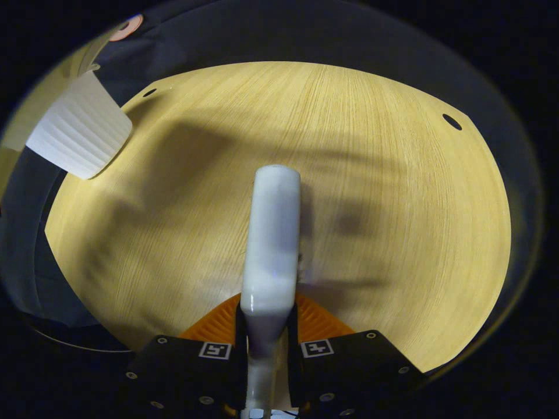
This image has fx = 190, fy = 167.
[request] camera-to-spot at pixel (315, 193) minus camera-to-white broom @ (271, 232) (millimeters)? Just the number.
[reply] 59
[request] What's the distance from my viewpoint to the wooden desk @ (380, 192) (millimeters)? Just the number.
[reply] 167
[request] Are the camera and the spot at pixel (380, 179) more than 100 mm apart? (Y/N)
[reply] Y
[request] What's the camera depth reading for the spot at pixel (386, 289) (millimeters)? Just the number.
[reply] 135
